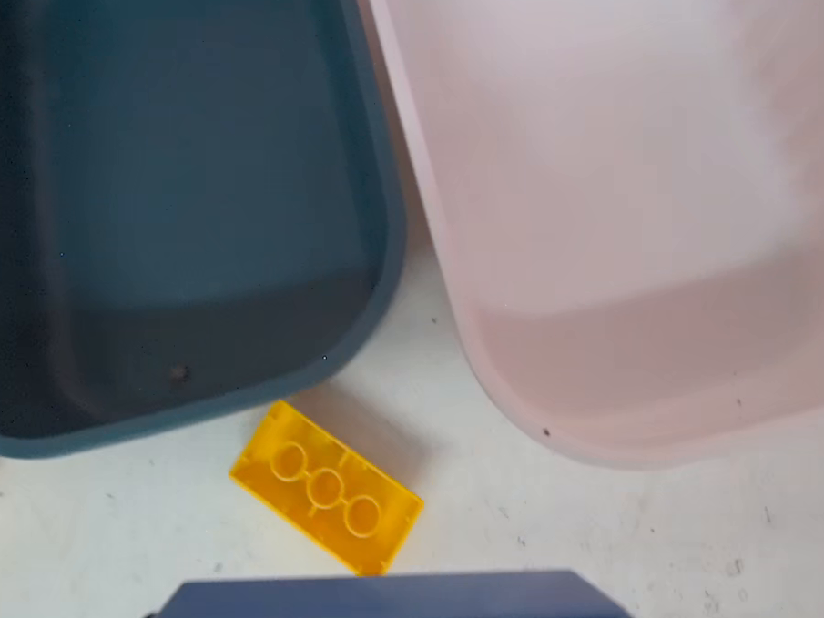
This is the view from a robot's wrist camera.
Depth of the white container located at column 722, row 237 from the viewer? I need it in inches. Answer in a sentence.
In this image, the depth of the white container located at column 722, row 237 is roughly 9.6 in.
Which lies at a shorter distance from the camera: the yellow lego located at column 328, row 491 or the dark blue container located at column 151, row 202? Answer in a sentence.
Of the yellow lego located at column 328, row 491 and the dark blue container located at column 151, row 202, the camera is closer to the yellow lego.
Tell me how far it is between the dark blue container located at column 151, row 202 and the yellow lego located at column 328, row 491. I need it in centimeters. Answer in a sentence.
Taking depth into account, the dark blue container located at column 151, row 202 and the yellow lego located at column 328, row 491 are 14.1 cm apart.
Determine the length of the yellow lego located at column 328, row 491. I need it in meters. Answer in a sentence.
The estimated length of the yellow lego located at column 328, row 491 is 0.063 m.
